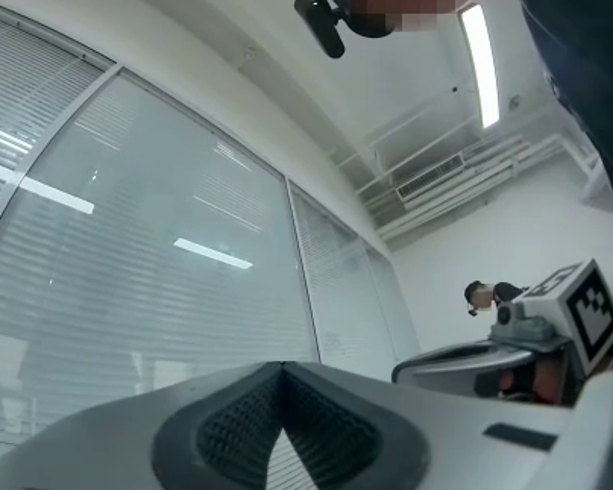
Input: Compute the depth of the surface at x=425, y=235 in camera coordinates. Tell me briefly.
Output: The depth is 11.3 feet.
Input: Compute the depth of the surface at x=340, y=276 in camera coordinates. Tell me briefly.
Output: The depth is 5.1 feet.
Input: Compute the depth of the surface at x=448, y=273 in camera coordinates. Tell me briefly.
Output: The depth is 10.0 feet.
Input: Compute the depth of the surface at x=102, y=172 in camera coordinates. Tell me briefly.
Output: The depth is 1.6 feet.
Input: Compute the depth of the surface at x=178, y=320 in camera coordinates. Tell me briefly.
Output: The depth is 1.8 feet.
